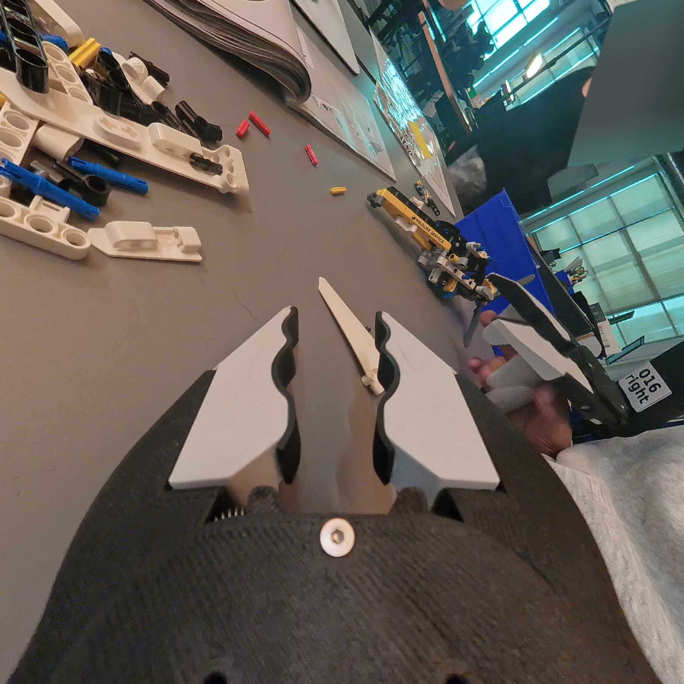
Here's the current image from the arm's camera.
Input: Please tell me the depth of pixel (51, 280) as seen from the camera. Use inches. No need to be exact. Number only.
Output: 4
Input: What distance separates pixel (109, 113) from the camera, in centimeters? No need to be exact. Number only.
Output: 11
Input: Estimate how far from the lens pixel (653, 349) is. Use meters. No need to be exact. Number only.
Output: 4.61
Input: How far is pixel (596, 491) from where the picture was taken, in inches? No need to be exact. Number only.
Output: 7
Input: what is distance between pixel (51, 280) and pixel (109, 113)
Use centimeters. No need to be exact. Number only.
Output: 7
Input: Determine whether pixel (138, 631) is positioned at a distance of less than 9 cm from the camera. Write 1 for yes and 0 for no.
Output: 1
